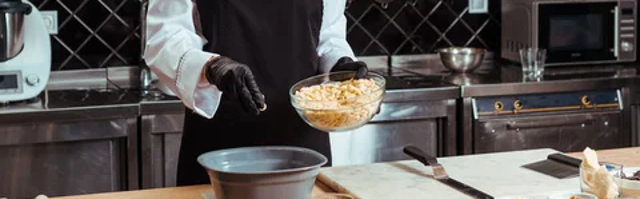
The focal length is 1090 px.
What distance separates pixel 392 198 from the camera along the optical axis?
7.46 feet

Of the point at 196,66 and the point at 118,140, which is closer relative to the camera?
the point at 196,66

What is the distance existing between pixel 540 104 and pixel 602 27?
24.6 inches

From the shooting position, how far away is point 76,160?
150 inches

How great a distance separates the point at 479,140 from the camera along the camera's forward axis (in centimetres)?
421

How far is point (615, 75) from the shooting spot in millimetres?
4435

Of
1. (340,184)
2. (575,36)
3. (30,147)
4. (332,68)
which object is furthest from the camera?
(575,36)

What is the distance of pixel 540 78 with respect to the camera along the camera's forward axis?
4363mm

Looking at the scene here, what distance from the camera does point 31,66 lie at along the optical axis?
386 centimetres

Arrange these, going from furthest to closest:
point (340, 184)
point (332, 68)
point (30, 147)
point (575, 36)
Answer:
point (575, 36), point (30, 147), point (332, 68), point (340, 184)

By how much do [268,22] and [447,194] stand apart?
79 centimetres

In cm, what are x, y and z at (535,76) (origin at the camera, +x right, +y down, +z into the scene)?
(86, -9, 437)

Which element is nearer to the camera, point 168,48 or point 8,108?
point 168,48

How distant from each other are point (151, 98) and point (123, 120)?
6.6 inches

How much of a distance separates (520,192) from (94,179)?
1924 mm

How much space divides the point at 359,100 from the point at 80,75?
2.30 metres

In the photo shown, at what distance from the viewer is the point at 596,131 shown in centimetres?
439

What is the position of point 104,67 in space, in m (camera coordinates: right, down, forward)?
(-0.87, -0.13, 4.42)

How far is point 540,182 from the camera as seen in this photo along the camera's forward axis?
2.43 m

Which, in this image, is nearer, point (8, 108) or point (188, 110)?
point (188, 110)

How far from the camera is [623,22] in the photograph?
185 inches

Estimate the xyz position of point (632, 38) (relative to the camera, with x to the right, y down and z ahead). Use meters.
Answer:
(1.36, -0.27, 4.73)

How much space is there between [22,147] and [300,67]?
1.30m
